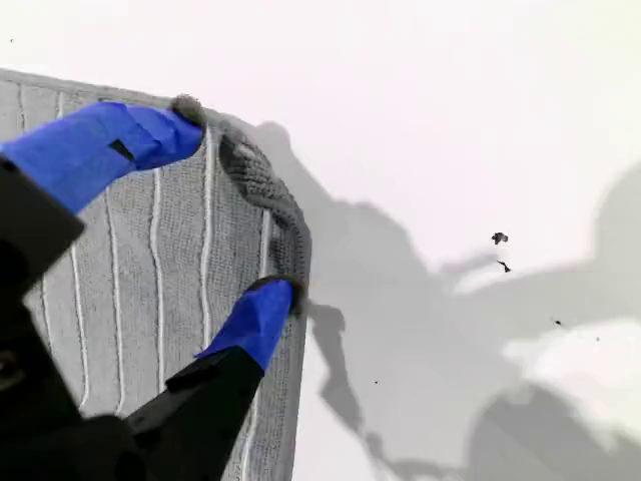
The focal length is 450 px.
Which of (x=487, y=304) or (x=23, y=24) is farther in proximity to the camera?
(x=23, y=24)

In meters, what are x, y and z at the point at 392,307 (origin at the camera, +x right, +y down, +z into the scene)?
(0.023, 0.023, 0.154)

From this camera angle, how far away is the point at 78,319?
0.204 metres

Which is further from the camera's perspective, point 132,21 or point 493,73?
point 132,21

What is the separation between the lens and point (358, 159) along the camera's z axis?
150 millimetres

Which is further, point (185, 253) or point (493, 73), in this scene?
point (185, 253)

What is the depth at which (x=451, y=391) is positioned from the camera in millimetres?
150

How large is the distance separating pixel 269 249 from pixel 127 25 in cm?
10.6

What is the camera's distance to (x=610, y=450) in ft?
0.435

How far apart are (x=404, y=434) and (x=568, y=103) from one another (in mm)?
119

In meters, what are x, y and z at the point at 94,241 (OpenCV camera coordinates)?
(-0.098, 0.001, 0.195)

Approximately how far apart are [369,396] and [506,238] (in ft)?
0.244

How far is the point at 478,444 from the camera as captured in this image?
5.91 inches

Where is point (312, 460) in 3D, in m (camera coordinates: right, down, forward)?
(-0.004, 0.088, 0.182)

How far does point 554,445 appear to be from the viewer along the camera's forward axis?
0.139 meters

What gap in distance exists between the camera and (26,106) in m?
0.204

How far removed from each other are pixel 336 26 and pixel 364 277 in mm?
82

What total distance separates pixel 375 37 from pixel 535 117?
53 millimetres

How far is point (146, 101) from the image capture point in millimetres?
179

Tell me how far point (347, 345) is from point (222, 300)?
49 millimetres

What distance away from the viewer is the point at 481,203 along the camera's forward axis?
13.6cm
